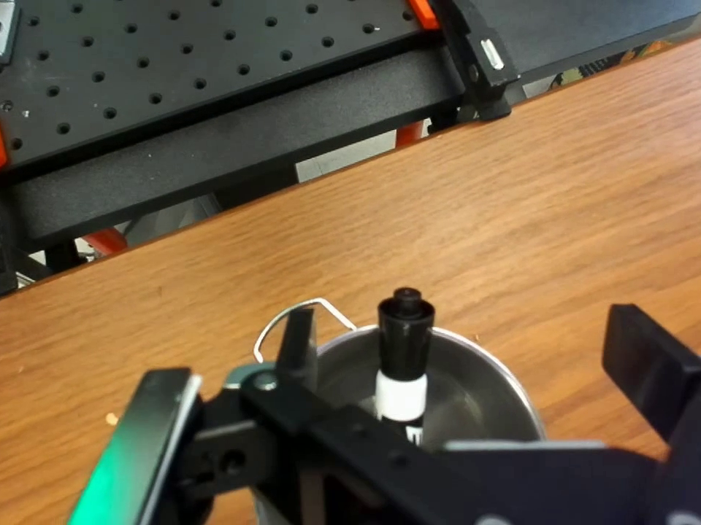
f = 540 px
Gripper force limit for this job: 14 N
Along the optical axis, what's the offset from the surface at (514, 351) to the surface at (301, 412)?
-5.8 inches.

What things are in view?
Metal pot, black and white marker, wooden table, black perforated board, gripper

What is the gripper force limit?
14 N

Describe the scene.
A metal pot sits on a wood-grain table, with a black and white marker standing upright in it. Dark gripper parts cover the bottom of the view. Behind the table is a black surface with a grid of holes.

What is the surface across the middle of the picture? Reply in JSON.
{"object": "wooden table"}

